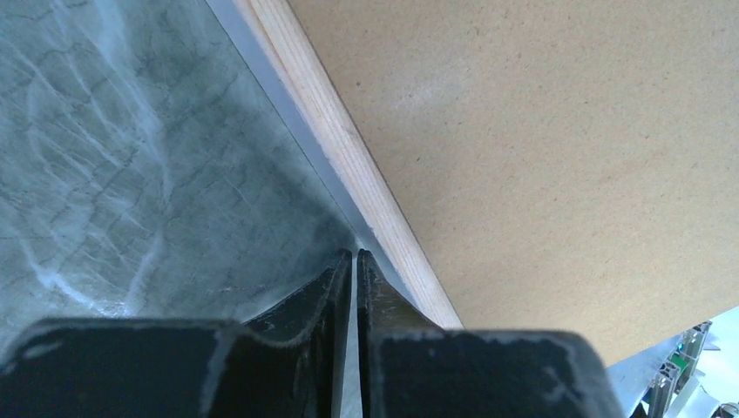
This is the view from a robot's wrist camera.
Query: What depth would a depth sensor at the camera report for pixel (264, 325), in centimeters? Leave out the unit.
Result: 7.6
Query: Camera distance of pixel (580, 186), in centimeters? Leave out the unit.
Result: 18.0
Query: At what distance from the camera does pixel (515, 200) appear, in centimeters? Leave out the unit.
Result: 17.0
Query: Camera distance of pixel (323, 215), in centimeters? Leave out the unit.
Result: 13.9
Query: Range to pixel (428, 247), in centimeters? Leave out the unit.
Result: 16.8
